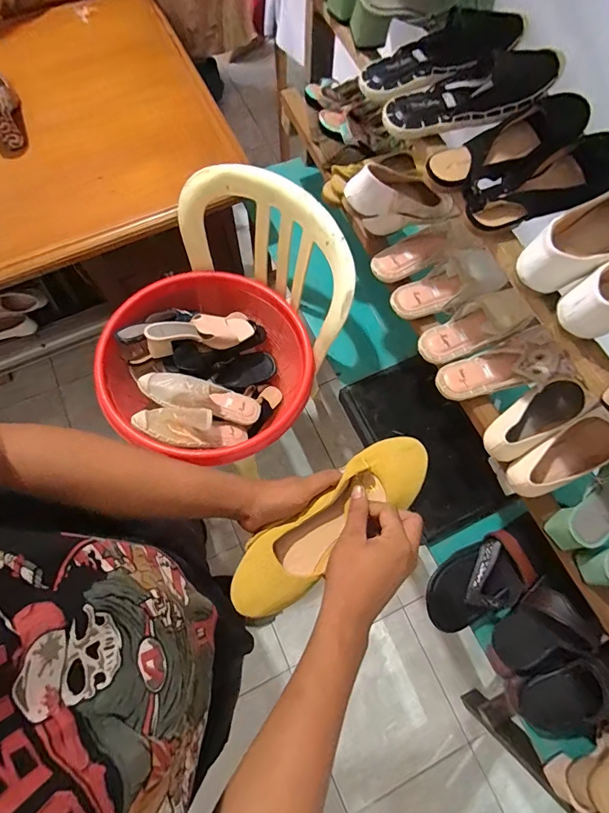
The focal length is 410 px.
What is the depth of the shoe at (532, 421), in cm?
65.7
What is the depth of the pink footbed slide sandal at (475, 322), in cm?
70.0
